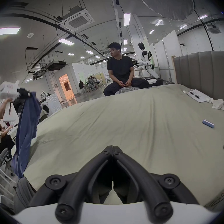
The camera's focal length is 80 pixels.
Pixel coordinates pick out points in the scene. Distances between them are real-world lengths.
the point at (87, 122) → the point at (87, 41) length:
23.8 feet.
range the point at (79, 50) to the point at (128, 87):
23.2 feet.
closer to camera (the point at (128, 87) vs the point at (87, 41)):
The point at (128, 87).
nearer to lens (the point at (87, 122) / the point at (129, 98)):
The point at (87, 122).
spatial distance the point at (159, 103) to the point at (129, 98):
1.1 feet.
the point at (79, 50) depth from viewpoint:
18.0 feet.
